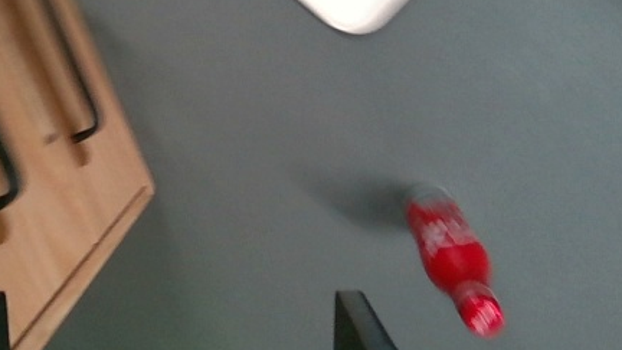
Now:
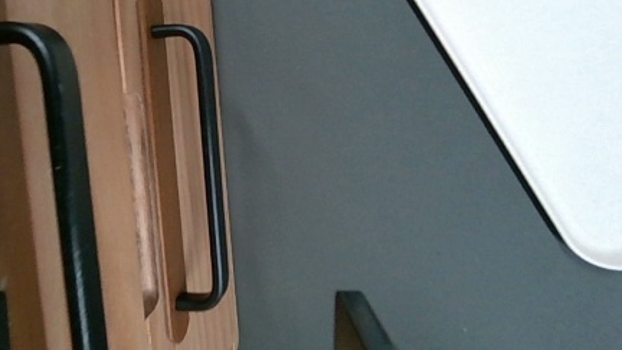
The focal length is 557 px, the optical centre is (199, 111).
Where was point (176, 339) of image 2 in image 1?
[81, 163]
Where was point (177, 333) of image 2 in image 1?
[82, 159]
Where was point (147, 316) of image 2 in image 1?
[48, 141]
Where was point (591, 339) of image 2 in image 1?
[372, 86]
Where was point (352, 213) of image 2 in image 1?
[195, 58]
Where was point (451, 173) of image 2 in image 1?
[248, 5]
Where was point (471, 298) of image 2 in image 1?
[291, 88]
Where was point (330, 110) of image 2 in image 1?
out of view
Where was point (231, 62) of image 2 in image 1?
out of view
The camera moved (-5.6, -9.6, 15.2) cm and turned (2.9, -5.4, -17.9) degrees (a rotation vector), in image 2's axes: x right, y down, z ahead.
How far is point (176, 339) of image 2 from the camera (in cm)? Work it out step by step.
In image 1: (81, 163)
Lens distortion: small
With the camera's turn undone = (81, 163) rotated by (-2.9, 5.4, 17.9) degrees = (119, 160)
Parallax in y = 160 - 339 = -179 px
Pixels from centre = 160 - 111 = 49 px
Depth = (focal length * move down - pixels from centre * move ahead) / parallax = (557 * (-9.6) - 49 * 15.2) / (-179) = (-5347.2 - 744.8) / (-179) = -6092 / (-179) = 34.0 cm
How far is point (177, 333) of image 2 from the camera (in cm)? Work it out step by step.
In image 1: (82, 159)
Lens distortion: small
With the camera's turn undone = (82, 159) rotated by (-2.9, 5.4, 17.9) degrees = (121, 156)
Parallax in y = 156 - 333 = -177 px
Pixels from centre = 156 - 111 = 45 px
Depth = (focal length * move down - pixels from centre * move ahead) / parallax = (557 * (-9.6) - 45 * 15.2) / (-177) = (-5347.2 - 684) / (-177) = -6031.2 / (-177) = 34.1 cm
